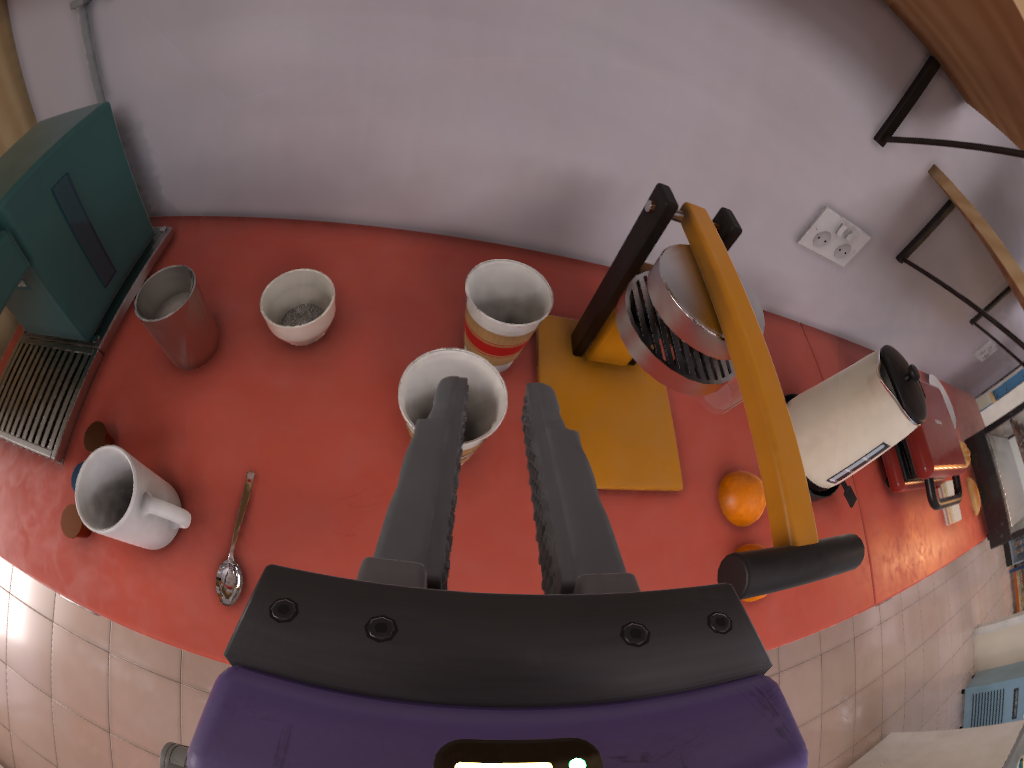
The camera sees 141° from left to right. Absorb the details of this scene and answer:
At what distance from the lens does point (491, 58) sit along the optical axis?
36.3cm

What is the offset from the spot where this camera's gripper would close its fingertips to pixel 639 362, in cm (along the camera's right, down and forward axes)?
(11.2, -2.4, 16.4)

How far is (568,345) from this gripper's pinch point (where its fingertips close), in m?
0.365

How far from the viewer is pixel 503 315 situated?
0.490 m

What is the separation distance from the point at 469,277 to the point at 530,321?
0.091 metres

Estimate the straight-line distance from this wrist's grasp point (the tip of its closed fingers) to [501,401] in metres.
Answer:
0.181

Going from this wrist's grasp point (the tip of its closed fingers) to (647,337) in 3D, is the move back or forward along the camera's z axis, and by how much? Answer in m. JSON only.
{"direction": "forward", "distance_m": 0.156}

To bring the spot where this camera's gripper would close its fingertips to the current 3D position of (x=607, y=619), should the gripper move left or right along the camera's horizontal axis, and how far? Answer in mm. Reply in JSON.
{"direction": "right", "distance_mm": 21}

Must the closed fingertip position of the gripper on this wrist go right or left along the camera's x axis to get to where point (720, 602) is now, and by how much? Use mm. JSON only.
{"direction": "right", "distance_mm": 42}

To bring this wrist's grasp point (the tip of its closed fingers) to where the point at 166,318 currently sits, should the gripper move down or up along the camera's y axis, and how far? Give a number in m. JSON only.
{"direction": "up", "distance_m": 0.071}

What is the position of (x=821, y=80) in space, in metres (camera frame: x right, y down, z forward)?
(0.391, -0.383, 0.320)

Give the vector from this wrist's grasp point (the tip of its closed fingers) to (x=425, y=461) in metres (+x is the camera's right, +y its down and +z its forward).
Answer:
(-0.016, 0.014, -0.062)

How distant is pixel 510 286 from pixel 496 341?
3.05 inches

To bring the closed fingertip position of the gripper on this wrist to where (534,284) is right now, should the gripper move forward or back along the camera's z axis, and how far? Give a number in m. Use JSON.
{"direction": "forward", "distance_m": 0.270}

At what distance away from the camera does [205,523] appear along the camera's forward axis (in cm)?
32.0

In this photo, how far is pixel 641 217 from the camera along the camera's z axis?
1.176 ft

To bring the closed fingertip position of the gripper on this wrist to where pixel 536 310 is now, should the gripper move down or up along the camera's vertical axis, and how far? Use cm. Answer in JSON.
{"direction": "up", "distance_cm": 8.6}

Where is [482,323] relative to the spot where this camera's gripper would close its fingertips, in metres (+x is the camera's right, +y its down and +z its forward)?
(-0.022, -0.065, 0.233)

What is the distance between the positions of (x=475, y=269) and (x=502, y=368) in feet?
0.403

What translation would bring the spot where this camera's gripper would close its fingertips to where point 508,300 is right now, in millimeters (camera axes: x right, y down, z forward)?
(3, -102, 303)
